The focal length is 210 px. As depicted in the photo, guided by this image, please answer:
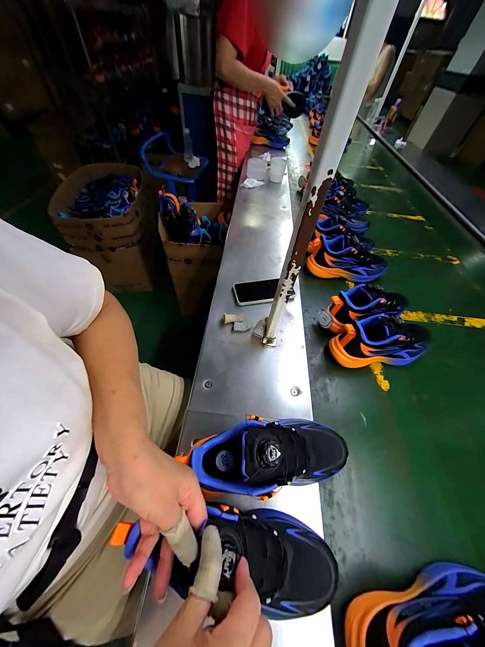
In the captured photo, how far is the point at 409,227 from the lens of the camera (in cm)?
94.0

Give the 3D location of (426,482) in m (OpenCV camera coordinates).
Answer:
(0.328, 0.283, 0.381)

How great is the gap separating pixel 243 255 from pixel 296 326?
0.320 metres

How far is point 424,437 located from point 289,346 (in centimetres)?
31.0

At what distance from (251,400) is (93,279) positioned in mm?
323

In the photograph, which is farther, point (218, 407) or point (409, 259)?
point (409, 259)

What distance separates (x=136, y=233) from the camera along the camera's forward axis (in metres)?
1.187

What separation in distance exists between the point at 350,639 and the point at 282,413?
0.259 metres

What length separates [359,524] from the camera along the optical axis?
340mm

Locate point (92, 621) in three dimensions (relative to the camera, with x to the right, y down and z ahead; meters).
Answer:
(-0.194, 0.386, 0.278)

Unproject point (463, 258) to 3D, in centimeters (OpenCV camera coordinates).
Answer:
(82.3, -24.2, 79.7)

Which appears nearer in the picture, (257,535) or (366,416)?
(257,535)

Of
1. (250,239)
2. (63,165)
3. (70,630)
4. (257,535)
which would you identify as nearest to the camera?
(257,535)

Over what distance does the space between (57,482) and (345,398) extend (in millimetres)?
464

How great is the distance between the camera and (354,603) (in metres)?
0.278

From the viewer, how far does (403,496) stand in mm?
367

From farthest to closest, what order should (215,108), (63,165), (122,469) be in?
(63,165)
(215,108)
(122,469)

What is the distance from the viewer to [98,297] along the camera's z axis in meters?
0.260

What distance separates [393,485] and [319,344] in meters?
0.287

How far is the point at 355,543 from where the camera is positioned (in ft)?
1.067

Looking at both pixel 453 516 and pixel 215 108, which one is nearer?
pixel 453 516

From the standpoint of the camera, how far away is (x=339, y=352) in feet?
1.566

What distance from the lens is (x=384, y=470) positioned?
0.385 meters
